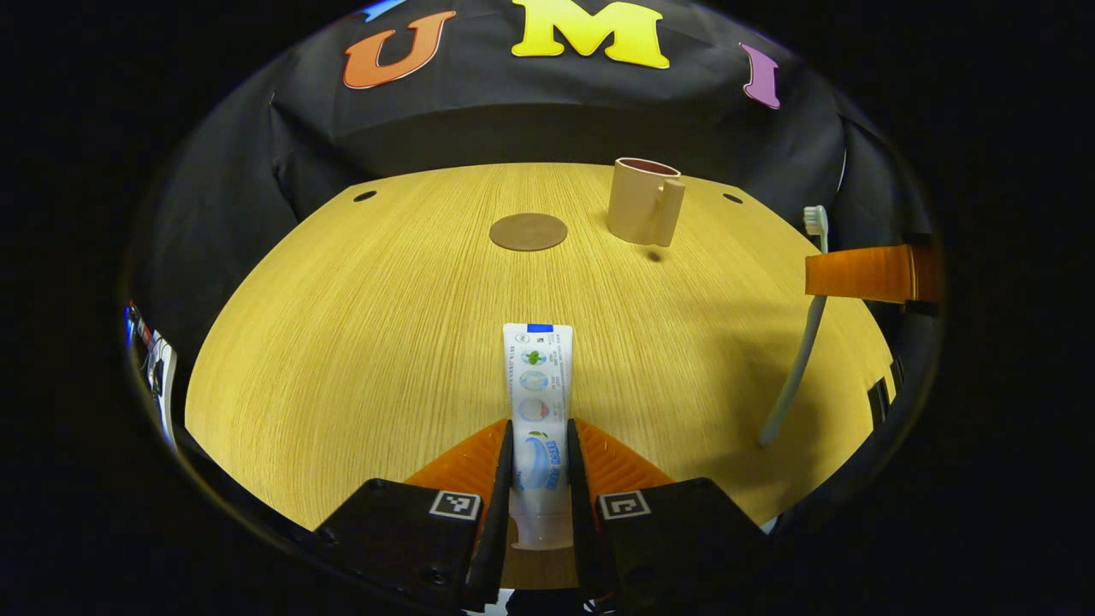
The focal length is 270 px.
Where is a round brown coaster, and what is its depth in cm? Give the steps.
Location: (527, 231)
Endpoints: (489, 231), (567, 231)
Size in the image = 567 - 489 = 78 px
True size ≈ 9.0 cm
Distance = focal length × true size / size in the image = 270 × 9.0 / 78 = 31.2 cm
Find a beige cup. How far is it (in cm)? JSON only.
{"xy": [642, 204], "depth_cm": 24.9}
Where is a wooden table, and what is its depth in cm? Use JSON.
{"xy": [343, 343], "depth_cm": 19.0}
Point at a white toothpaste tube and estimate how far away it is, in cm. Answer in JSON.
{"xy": [537, 386], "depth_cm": 13.8}
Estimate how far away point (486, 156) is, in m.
0.498
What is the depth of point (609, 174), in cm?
46.9
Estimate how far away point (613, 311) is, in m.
0.219
